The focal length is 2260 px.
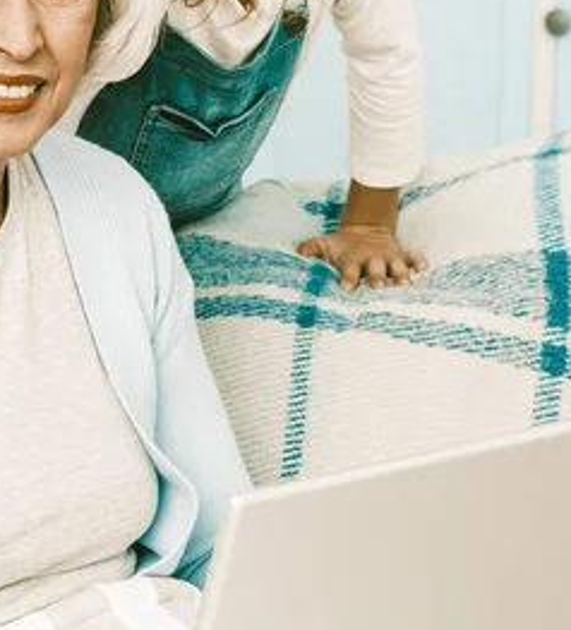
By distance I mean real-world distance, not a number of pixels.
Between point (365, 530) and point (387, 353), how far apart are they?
773 mm

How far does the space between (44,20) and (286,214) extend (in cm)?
72

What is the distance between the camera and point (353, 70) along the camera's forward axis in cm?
229

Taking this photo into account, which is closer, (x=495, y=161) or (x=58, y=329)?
(x=58, y=329)

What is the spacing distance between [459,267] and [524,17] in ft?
4.57

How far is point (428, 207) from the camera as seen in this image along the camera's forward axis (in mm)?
2212

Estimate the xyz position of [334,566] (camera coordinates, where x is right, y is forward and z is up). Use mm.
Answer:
(25, 1160, -129)

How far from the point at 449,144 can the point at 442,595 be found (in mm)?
2295

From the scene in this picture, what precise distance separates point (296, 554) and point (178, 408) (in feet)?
1.96

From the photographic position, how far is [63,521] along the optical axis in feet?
5.16

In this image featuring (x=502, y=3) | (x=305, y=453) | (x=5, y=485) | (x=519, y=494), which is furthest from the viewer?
(x=502, y=3)

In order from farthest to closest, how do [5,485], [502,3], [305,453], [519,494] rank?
[502,3] > [305,453] > [5,485] > [519,494]

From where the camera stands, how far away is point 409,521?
1.17 metres

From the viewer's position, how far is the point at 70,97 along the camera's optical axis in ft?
5.22

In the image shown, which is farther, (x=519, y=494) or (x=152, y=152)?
(x=152, y=152)

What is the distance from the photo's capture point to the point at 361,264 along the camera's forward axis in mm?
2069

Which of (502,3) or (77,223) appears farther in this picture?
(502,3)

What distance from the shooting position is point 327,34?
3481 mm

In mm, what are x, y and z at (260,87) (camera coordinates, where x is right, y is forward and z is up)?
(-24, 2155, 217)

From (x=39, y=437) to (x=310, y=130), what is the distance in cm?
200

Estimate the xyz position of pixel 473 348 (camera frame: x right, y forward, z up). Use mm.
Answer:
(159, 1916, -28)

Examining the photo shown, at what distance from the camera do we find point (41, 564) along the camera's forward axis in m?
1.57

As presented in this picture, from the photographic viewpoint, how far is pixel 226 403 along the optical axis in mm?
1949
